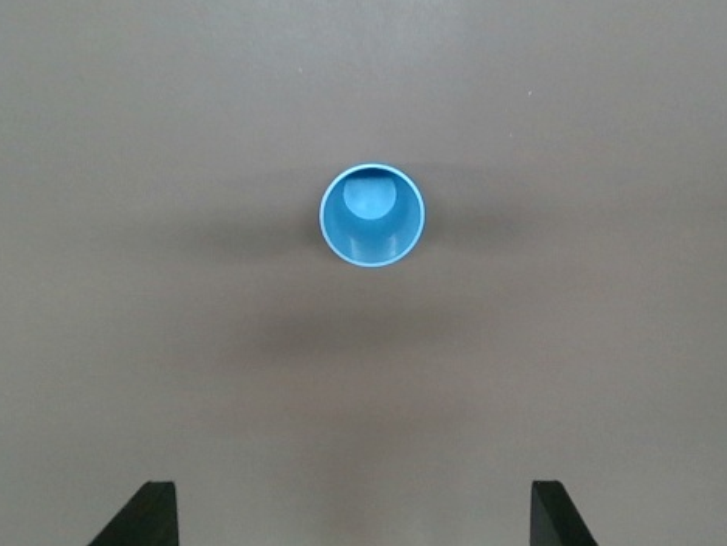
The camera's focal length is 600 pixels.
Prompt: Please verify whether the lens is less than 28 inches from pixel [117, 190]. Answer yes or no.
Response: Yes.

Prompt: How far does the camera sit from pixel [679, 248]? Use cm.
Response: 57.0

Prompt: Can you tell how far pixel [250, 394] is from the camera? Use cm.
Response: 61.3

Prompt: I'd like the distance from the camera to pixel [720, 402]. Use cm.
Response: 62.8

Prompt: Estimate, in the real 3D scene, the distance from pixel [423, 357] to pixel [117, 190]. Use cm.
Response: 32.7

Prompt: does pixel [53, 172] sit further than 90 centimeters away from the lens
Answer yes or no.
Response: No.

